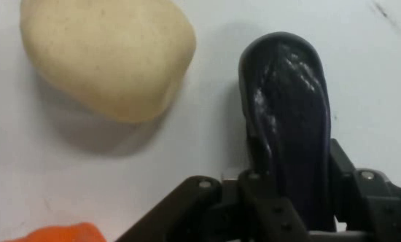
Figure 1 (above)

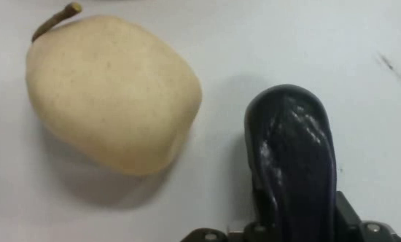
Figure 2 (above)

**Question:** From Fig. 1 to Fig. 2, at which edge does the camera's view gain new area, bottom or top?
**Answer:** top

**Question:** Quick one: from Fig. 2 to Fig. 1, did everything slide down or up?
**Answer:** up

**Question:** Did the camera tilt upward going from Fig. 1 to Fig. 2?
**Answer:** yes

